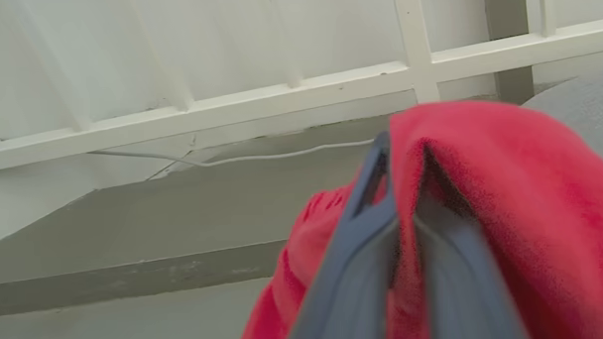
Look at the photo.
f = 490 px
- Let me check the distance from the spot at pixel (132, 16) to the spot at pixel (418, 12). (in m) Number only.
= 0.424
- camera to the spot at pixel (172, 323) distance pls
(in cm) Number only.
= 83.5
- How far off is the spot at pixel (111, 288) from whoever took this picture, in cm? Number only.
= 90.9
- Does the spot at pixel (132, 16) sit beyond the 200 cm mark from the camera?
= no
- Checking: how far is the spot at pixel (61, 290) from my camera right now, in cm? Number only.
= 93.0
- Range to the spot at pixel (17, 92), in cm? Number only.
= 98.2
